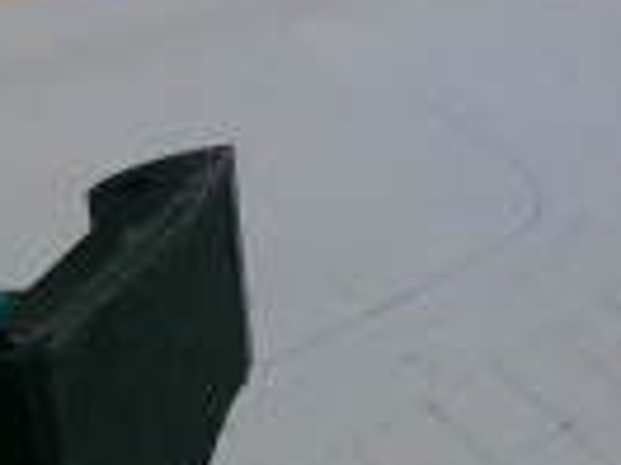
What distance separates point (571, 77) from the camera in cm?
34.8

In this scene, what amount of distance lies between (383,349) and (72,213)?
0.326ft

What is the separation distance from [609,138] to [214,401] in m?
0.244

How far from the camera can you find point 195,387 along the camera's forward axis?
3.68 inches

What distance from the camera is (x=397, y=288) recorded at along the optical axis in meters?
0.261

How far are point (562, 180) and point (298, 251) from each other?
8.2 cm

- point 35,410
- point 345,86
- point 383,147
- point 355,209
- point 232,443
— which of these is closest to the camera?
point 35,410

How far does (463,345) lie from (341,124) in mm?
106

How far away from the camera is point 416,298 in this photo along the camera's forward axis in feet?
0.848

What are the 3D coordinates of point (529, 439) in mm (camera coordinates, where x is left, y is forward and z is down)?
(-47, 219, 45)

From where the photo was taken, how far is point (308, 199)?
29.4cm

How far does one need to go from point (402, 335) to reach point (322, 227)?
0.160 ft

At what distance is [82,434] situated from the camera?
74 millimetres

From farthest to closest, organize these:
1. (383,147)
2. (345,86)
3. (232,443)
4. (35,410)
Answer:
(345,86) > (383,147) > (232,443) > (35,410)

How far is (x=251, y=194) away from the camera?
0.298 m

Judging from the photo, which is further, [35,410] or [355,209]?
[355,209]

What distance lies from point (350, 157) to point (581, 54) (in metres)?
0.109

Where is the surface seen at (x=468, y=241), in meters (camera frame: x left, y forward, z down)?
(-0.043, 0.276, 0.003)

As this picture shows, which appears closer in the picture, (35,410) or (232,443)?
(35,410)

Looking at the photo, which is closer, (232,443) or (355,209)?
(232,443)

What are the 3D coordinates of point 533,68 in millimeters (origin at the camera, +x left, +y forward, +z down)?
(-79, 354, -59)

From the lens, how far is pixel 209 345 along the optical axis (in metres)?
0.097

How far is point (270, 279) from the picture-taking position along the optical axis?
0.267 metres
